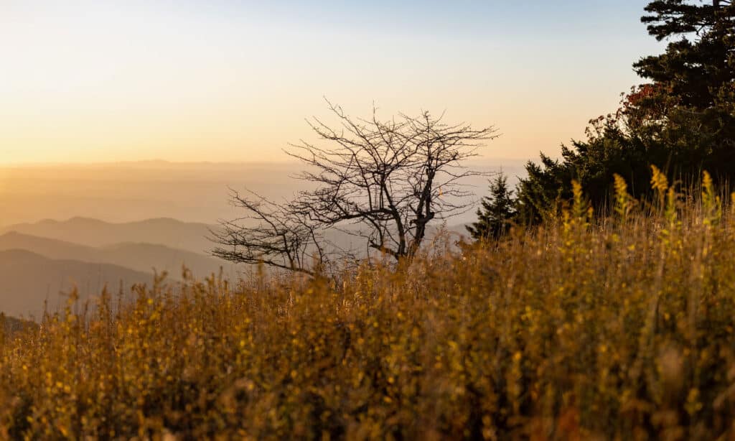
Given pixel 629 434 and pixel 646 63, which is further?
pixel 646 63

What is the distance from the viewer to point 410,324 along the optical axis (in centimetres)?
465

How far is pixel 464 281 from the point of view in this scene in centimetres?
619

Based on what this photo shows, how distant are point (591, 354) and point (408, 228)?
720 centimetres

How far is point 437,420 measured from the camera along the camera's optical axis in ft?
12.0

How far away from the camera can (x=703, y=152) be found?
48.0 feet

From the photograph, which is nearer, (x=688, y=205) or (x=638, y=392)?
(x=638, y=392)

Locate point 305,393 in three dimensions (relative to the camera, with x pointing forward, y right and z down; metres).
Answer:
(4.14, -0.42, 1.18)

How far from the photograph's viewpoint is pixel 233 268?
8.44 m

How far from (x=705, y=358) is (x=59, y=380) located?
15.6ft

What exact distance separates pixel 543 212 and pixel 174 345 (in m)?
7.36

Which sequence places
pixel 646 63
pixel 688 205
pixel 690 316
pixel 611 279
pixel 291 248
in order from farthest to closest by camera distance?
pixel 646 63, pixel 291 248, pixel 688 205, pixel 611 279, pixel 690 316

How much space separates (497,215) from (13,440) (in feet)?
47.6

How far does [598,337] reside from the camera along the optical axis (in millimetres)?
4094

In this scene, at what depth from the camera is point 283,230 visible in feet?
37.8

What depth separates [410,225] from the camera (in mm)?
11156

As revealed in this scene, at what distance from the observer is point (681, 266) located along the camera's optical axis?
550cm

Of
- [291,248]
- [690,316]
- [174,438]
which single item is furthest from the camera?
[291,248]

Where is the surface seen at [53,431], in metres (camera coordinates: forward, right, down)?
(4.30, -2.22, 1.49)

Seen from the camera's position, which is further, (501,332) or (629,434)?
(501,332)

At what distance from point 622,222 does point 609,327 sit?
450cm

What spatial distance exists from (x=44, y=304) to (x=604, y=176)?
38.5 feet

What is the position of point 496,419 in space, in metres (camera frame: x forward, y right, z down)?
(3.93, 0.83, 1.28)
